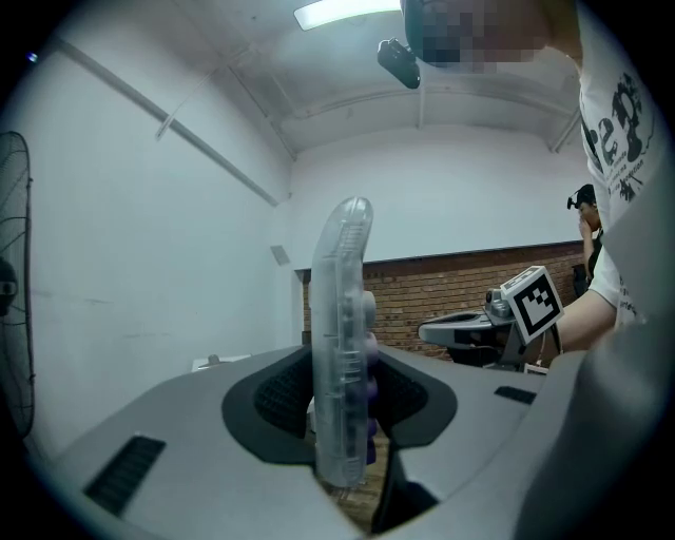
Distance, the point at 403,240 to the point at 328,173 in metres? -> Approximately 1.34 m
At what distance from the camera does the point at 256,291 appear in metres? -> Approximately 1.46 m
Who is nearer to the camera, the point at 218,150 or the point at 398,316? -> The point at 218,150
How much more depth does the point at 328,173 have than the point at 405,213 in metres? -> Approximately 0.36 m
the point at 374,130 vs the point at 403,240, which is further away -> The point at 374,130
